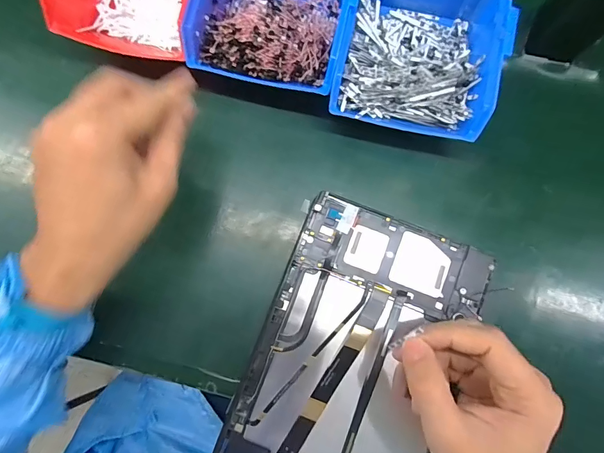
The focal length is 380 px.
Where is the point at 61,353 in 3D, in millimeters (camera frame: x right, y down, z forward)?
(-167, 88, 263)

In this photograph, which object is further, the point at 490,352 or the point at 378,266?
the point at 378,266

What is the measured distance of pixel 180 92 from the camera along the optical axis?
0.26m

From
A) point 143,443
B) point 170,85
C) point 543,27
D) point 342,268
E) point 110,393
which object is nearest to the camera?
point 170,85

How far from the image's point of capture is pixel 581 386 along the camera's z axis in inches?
12.56

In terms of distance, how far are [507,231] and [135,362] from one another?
340mm

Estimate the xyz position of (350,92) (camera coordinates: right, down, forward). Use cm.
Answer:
(4.1, -11.2, 31.5)

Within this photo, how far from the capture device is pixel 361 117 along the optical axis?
0.30 m

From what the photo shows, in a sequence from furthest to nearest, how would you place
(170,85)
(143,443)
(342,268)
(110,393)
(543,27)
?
(110,393)
(143,443)
(543,27)
(342,268)
(170,85)

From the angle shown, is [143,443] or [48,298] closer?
[48,298]

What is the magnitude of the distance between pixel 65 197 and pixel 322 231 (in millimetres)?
176

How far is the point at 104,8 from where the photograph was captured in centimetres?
34.8

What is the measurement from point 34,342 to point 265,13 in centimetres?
29.6

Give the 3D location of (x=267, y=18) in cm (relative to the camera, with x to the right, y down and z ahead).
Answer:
(-2.9, -17.6, 31.7)

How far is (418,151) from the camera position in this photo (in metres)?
0.34

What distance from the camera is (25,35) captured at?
1.107 ft

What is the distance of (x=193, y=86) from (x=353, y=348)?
226 mm

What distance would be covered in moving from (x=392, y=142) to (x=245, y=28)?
15.9 centimetres

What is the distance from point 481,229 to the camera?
1.112 ft

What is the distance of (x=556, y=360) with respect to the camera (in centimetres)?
32.5

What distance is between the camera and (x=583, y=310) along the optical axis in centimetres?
32.5

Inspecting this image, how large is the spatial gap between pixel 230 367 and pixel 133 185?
17.3 cm

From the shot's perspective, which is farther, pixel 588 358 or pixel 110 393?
pixel 110 393
